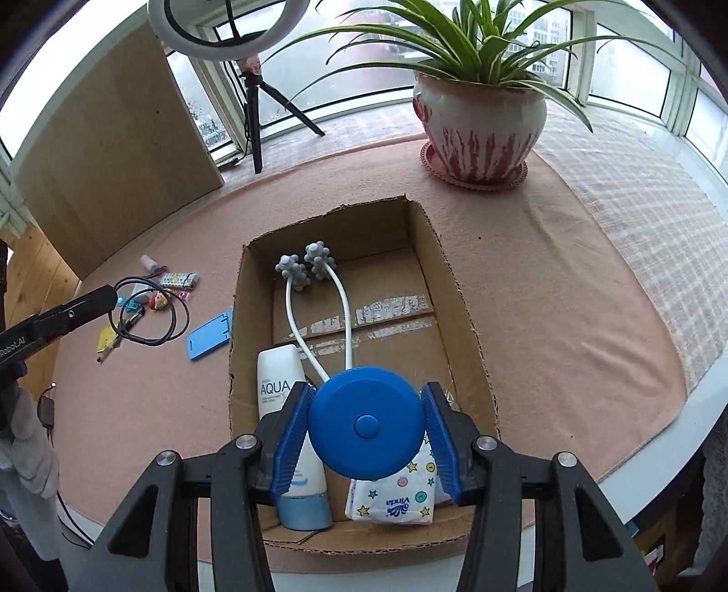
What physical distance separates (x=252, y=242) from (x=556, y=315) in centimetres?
29.7

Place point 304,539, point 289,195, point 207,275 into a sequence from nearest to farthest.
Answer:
point 304,539 < point 207,275 < point 289,195

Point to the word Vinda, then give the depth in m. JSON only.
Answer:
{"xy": [400, 496], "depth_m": 0.142}

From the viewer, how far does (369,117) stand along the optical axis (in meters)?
0.463

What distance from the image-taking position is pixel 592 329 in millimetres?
205

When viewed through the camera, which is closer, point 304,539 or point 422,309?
point 304,539

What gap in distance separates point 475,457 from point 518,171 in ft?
1.222

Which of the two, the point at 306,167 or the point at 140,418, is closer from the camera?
the point at 140,418

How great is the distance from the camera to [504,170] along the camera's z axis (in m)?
0.274

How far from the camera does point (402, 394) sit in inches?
4.15

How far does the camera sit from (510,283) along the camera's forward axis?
24.5cm

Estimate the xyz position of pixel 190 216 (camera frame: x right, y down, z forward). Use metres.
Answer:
(-0.312, -0.173, 0.408)

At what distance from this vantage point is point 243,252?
237 millimetres

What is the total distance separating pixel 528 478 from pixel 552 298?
22.5 cm

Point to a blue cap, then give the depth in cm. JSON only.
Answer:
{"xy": [367, 425], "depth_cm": 10.3}

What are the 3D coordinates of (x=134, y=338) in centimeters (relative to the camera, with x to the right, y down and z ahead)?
(-34.3, 3.6, 31.1)

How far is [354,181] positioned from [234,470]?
14.61 inches

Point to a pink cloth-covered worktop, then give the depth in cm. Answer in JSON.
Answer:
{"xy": [569, 318], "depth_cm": 21.6}

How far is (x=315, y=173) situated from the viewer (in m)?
0.383

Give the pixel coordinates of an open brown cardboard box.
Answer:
(460,292)

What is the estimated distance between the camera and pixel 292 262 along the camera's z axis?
0.783 ft
